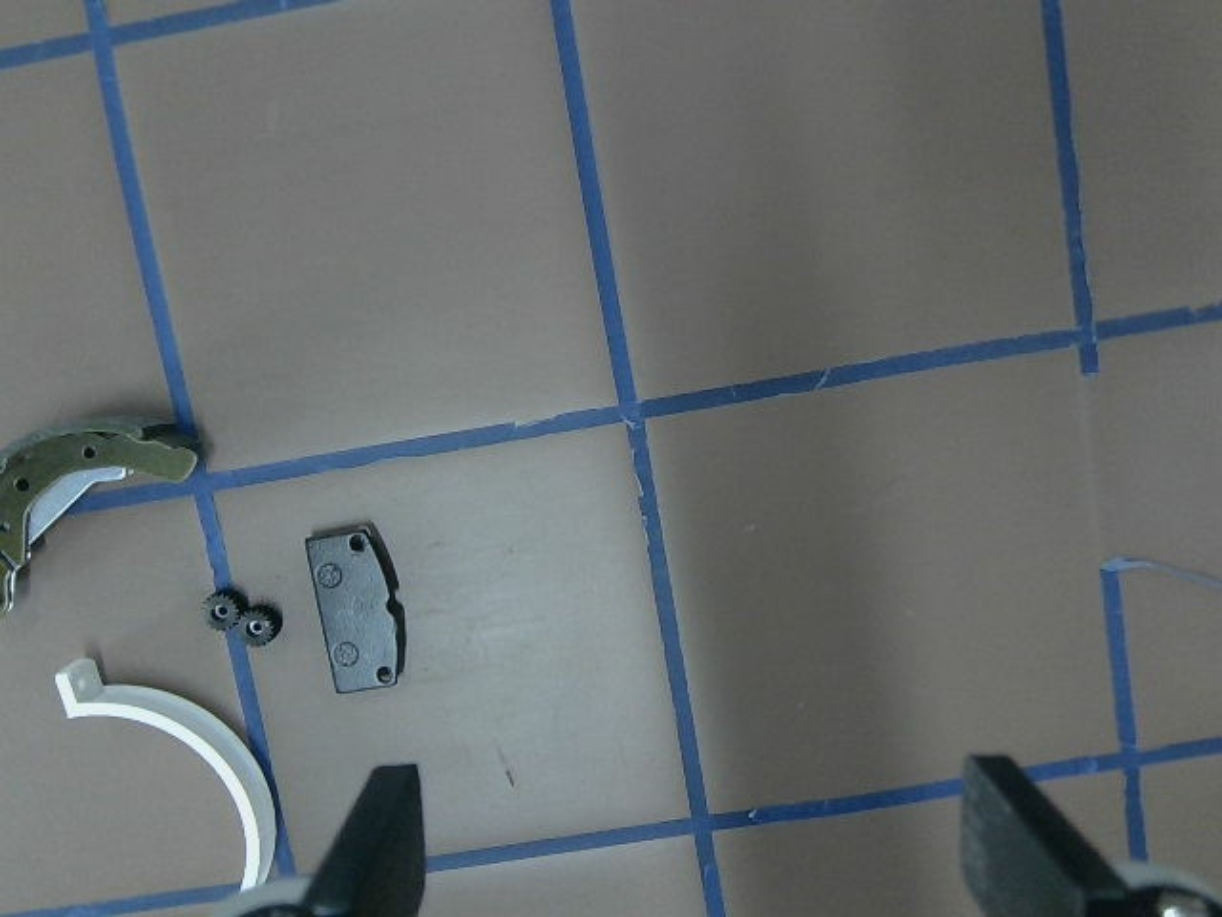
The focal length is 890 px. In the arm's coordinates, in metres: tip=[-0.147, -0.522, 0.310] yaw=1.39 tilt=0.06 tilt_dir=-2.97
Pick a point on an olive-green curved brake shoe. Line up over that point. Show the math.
Olive-green curved brake shoe: at (48, 469)
Where the gripper would land: (656, 531)
Gap right in the image ≈ -0.321 m
Gap up in the image ≈ 0.043 m
Image right, in the arm's axes = (cos(yaw), sin(yaw)) = (cos(1.39), sin(1.39)) = (0.180, 0.984)
Image up, in the arm's axes = (-sin(yaw), cos(yaw)) = (-0.984, 0.180)
Move = gap right × image right + gap up × image up = -0.321 × (0.180, 0.984) + 0.043 × (-0.984, 0.180) = (-0.100, -0.308) m
Target = tip + move = (-0.147, -0.522) + (-0.100, -0.308) = (-0.247, -0.830) m
Length of the move = √((-0.100)² + (-0.308)²) = 0.324 m
Lined up already (within 0.02 m)? 0.324 ≥ 0.02, so no
